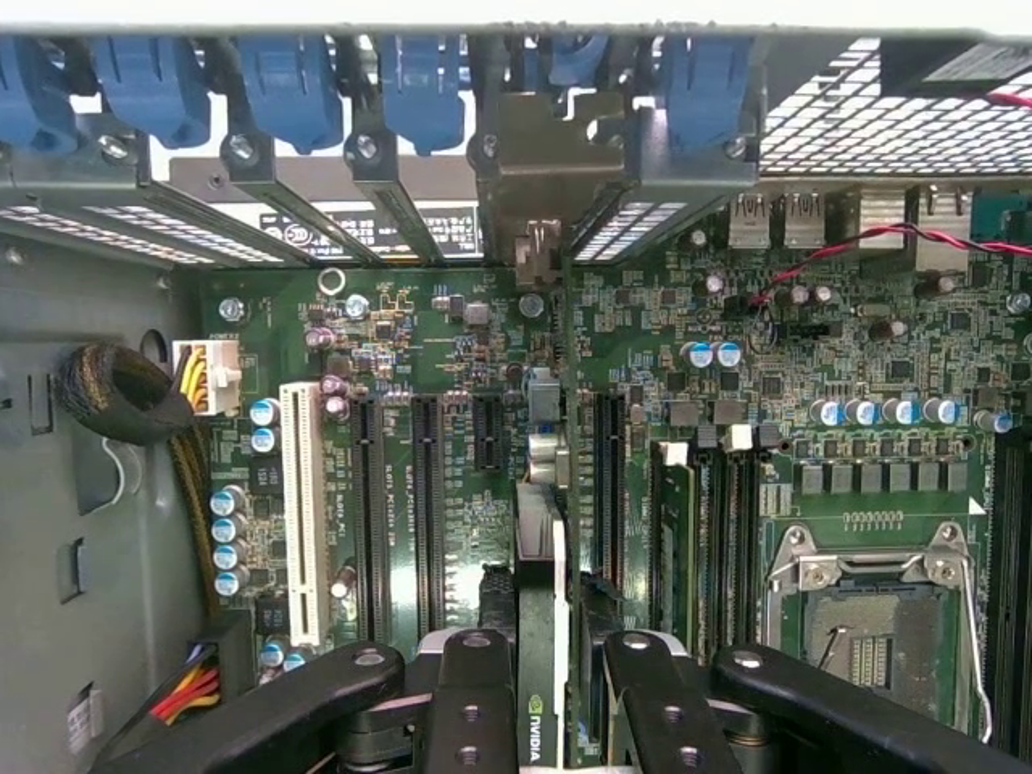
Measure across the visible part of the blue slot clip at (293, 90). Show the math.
Physical size ≈ 1.3 cm
Edges: (249, 102), (335, 80)
Size in the image = √((335 − 249)² + (102 − 80)²) = 89 px
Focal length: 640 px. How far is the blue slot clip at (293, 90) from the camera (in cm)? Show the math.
Depth = focal length × physical size / size in the image = 640 × 1.3 / 89 = 9.3 cm
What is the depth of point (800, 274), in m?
0.213
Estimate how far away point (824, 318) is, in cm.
21.7
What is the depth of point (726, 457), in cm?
21.8
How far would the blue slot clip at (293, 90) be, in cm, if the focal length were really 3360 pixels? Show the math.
Depth = focal length × physical size / size in the image = 3360 × 1.3 / 89 = 49.1 cm
